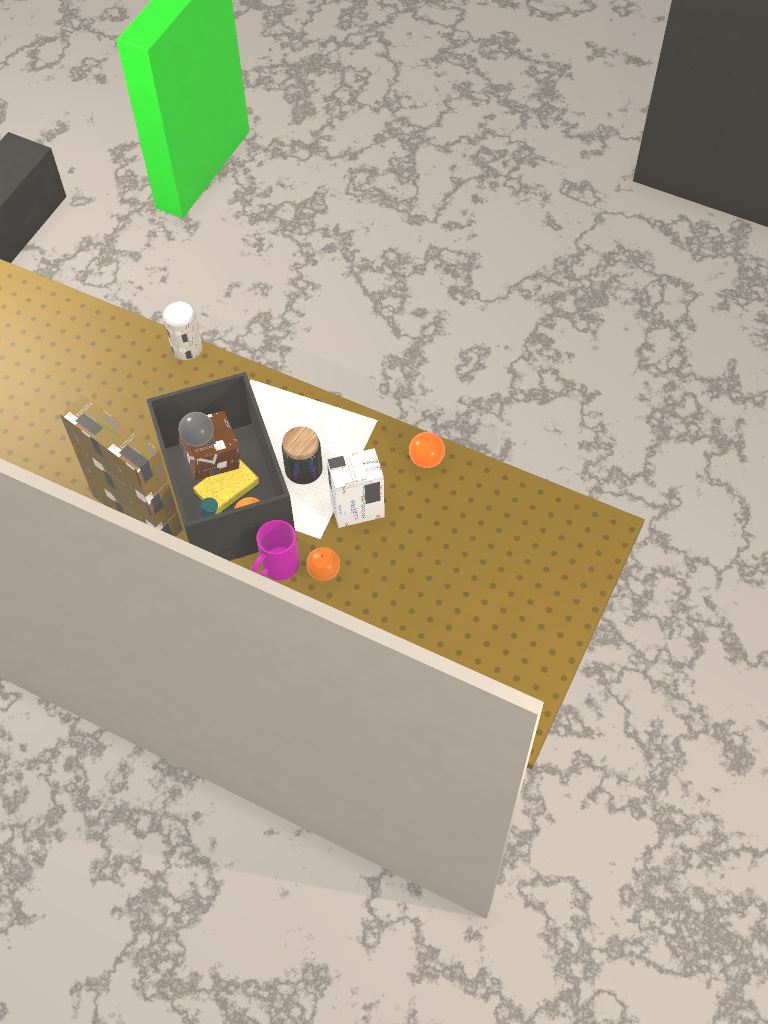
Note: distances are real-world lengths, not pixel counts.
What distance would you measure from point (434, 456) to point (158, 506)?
21.71 inches

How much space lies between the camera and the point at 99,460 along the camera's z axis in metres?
2.344

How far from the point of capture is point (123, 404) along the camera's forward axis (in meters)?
2.663

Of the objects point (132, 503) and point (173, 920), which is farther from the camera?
point (173, 920)

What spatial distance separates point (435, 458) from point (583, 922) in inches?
41.29

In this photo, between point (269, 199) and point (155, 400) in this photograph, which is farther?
point (269, 199)

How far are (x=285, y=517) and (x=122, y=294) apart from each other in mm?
1454

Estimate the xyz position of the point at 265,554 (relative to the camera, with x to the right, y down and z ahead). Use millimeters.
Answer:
(-221, 79, 2372)

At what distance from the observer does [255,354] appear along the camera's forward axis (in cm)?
348.5

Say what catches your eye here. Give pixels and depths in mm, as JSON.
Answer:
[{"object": "box", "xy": [121, 466], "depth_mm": 2281}, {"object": "cylinder", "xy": [208, 507], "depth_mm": 2465}]

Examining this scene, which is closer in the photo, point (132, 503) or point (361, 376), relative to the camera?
point (132, 503)

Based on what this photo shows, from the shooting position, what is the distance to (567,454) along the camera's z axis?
130.32 inches

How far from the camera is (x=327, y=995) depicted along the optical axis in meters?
2.646

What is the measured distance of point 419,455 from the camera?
2527 mm

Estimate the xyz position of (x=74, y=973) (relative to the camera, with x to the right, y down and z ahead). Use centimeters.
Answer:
(-64.9, 96.8, 267.4)

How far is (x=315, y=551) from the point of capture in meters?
2.420

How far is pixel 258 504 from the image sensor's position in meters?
2.337

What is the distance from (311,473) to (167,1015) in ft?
3.809
